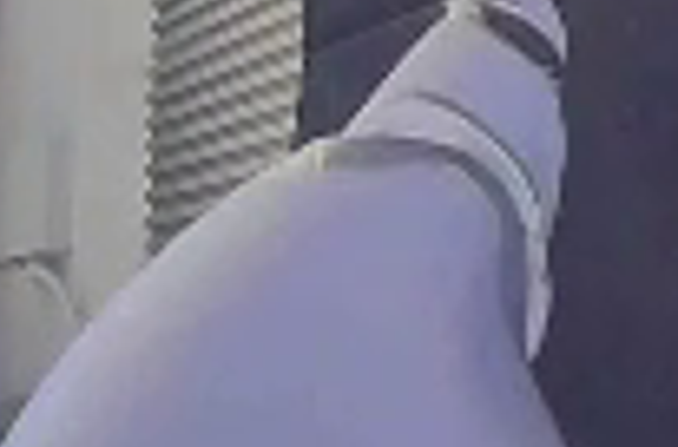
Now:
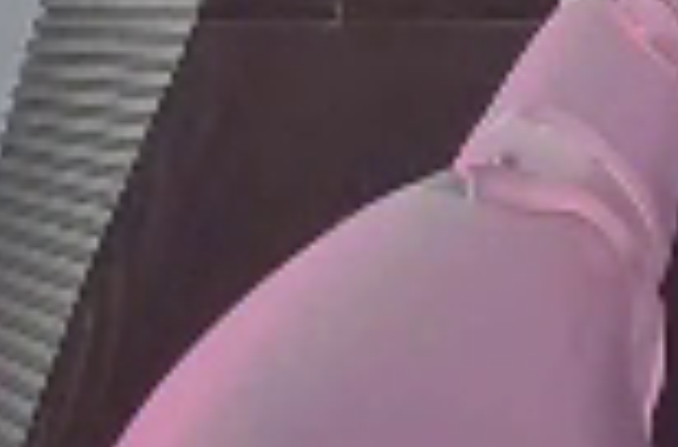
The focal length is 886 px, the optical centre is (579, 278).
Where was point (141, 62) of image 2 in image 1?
[262, 117]
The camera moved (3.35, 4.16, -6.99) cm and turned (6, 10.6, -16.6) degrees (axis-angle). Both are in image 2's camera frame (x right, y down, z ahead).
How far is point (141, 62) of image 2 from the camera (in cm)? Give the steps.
In image 1: (262, 117)
Lens distortion: too large to triangulate
Depth by eye ≈ 129.6 cm
